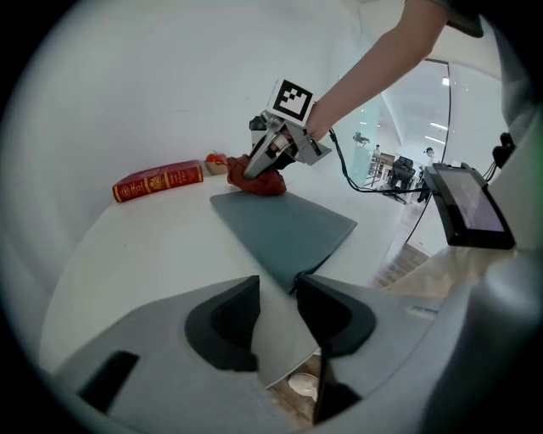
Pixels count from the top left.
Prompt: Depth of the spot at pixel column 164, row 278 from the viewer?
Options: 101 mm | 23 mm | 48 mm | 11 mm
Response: 101 mm

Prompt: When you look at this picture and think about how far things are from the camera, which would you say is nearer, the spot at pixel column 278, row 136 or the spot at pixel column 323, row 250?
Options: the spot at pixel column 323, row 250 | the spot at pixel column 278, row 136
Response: the spot at pixel column 323, row 250

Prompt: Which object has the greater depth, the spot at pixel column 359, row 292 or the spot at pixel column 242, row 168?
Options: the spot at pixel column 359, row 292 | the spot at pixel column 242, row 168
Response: the spot at pixel column 242, row 168

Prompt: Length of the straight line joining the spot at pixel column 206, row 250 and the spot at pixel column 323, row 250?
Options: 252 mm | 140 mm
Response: 140 mm

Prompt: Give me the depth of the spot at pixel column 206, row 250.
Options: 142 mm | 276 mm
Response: 142 mm

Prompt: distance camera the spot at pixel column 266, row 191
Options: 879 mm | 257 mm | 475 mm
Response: 257 mm

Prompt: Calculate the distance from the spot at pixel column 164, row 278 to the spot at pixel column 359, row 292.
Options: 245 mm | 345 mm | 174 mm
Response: 174 mm

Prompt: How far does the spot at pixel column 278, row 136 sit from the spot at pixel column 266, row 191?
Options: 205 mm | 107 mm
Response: 107 mm

